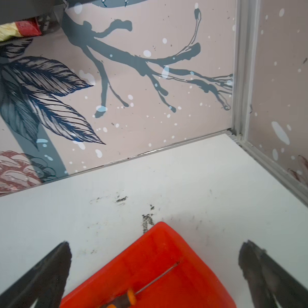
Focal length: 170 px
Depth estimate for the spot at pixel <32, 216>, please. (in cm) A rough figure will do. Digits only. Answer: 42
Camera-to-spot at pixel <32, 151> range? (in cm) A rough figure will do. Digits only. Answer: 51
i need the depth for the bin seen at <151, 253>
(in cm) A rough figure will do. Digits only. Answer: 27
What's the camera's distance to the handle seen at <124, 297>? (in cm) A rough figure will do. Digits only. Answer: 23
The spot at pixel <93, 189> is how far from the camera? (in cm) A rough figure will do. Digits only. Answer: 45
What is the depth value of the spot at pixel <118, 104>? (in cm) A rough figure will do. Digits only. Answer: 49
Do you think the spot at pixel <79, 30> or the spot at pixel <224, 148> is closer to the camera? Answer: spot at pixel <79, 30>
